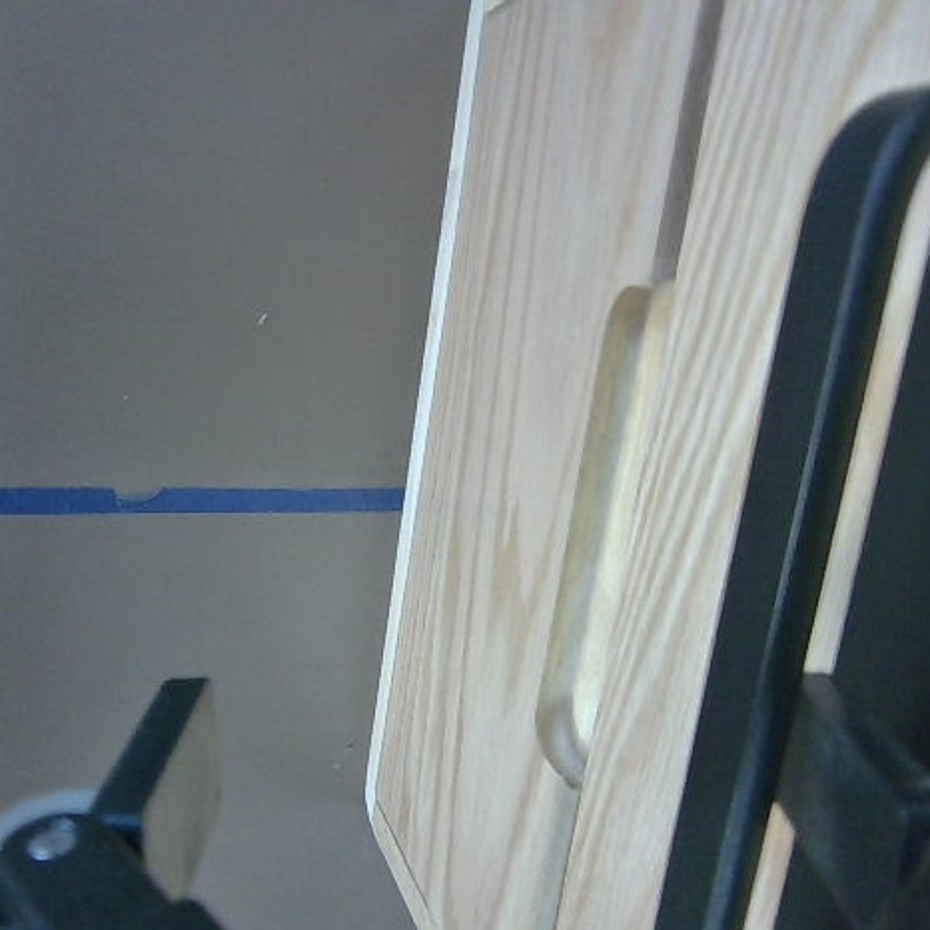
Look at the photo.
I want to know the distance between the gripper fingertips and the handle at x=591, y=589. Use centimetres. 10.3cm
